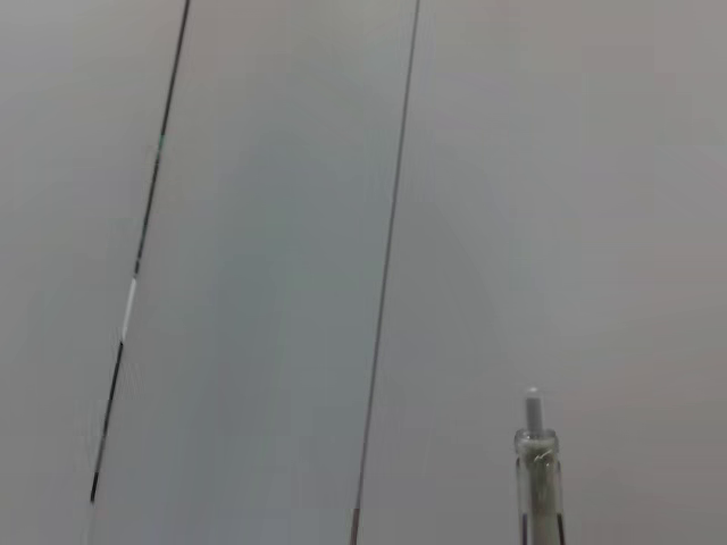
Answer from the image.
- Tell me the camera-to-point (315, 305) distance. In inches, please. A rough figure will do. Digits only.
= 23
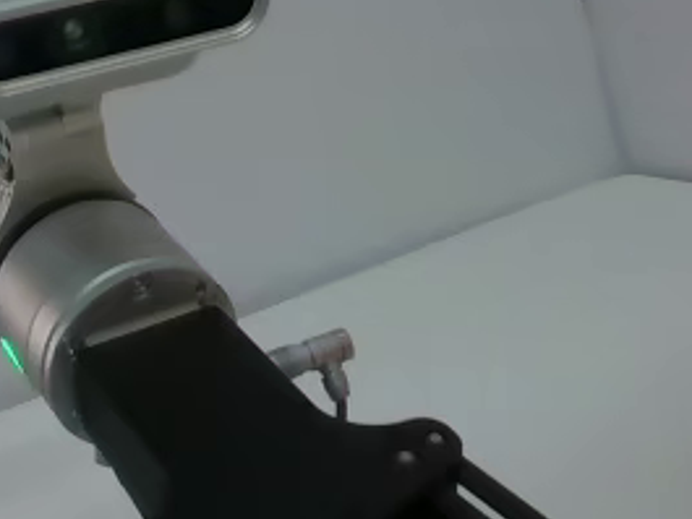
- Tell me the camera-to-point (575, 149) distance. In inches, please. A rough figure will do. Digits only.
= 40
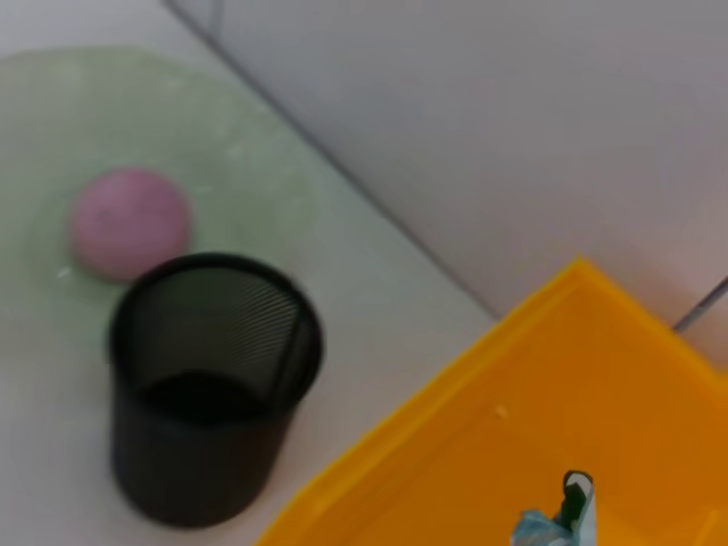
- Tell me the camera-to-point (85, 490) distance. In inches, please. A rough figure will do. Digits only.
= 13
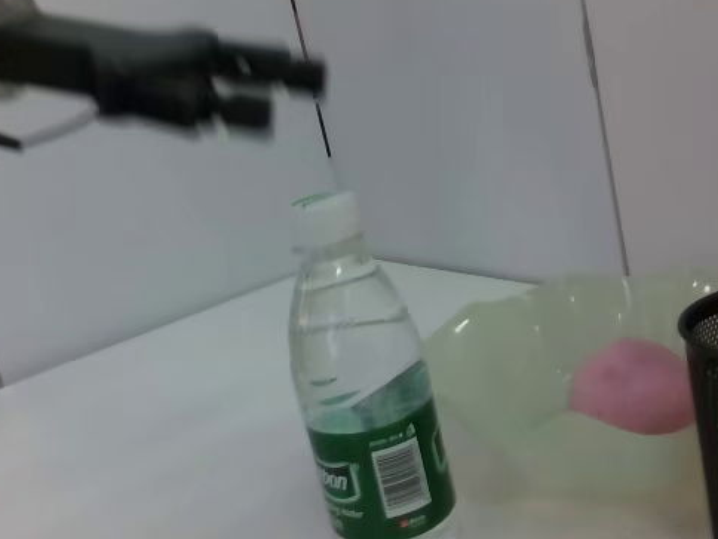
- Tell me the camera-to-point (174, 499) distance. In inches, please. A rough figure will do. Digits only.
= 21
